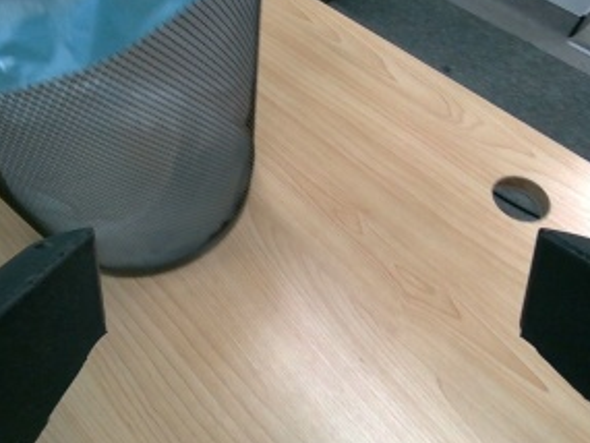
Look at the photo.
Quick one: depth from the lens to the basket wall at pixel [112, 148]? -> ~24.2 cm
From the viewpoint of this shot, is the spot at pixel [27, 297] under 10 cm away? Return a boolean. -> true
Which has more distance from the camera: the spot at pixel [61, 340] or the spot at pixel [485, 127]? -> the spot at pixel [485, 127]
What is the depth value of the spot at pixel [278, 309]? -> ~34.3 cm
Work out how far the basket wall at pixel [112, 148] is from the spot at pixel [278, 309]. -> ~17.1 cm
